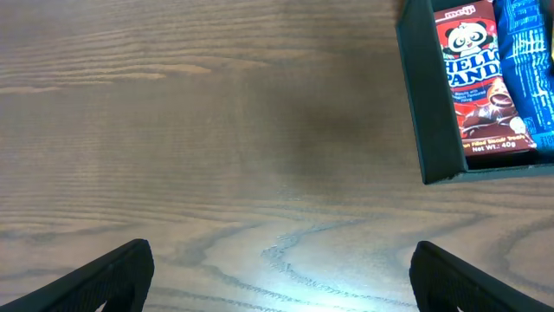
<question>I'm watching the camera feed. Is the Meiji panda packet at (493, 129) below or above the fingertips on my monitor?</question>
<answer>In the camera image, the Meiji panda packet at (493, 129) is above the fingertips.</answer>
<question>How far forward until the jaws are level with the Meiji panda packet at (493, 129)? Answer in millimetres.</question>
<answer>142 mm along the approach axis.</answer>
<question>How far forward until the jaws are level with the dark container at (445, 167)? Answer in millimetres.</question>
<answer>131 mm along the approach axis.</answer>
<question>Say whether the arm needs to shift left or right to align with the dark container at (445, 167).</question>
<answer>Pretty sure it's right.</answer>
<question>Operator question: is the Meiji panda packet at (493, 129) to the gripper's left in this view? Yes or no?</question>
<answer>no</answer>
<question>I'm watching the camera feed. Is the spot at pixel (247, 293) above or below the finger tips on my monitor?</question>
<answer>The spot at pixel (247, 293) appears below the finger tips in the picture.</answer>
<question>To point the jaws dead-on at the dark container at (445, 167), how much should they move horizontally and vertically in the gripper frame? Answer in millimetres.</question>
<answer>Move the gripper 137 mm right and 37 mm down.</answer>
